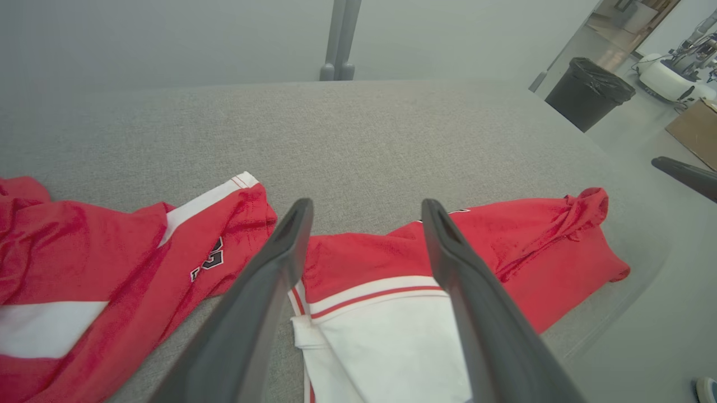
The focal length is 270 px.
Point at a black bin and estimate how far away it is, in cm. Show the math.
Pixel: (591, 90)
Edges: (564, 74), (609, 110)
Apparent size = √((609 − 564)² + (110 − 74)²) = 58 px
Actual size ≈ 24.0 cm
Depth = focal length × actual size / apparent size = 270 × 24.0 / 58 = 111.7 cm
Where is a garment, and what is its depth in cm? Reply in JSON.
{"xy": [110, 272], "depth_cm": 18.6}
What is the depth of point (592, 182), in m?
0.47
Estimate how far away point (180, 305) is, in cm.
19.9
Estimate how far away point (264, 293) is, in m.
0.07
